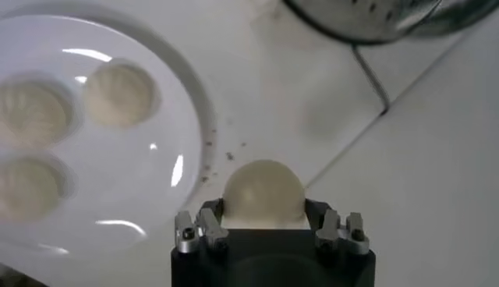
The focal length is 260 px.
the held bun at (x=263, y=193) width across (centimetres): 7
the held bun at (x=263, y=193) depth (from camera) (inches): 9
